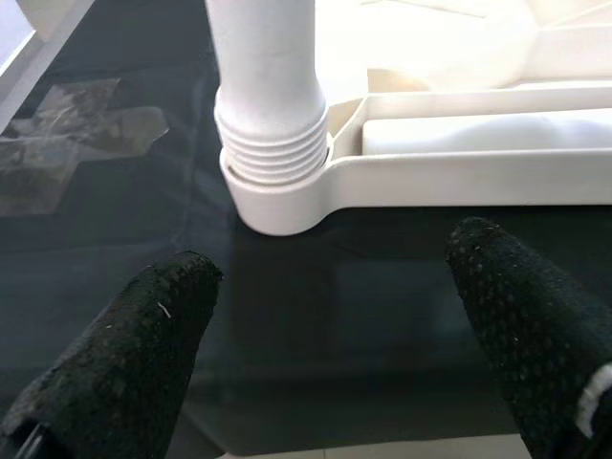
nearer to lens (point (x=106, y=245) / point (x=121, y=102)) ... Point (x=106, y=245)
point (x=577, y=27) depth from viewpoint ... 252mm
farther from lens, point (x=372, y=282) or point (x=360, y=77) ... Point (x=360, y=77)
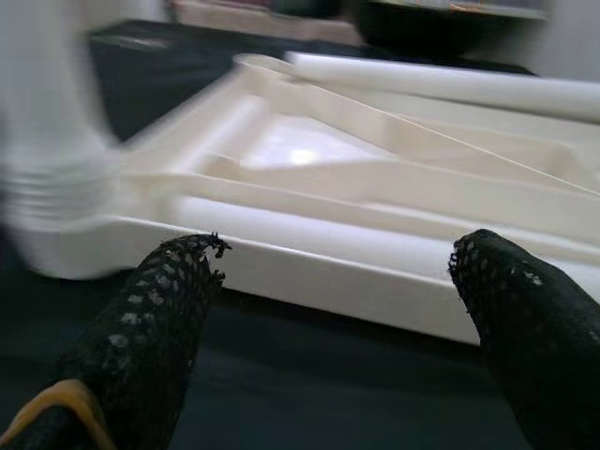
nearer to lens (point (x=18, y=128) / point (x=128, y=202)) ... Point (x=18, y=128)
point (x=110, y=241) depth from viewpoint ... 189mm
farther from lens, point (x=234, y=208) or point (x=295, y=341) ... Point (x=234, y=208)
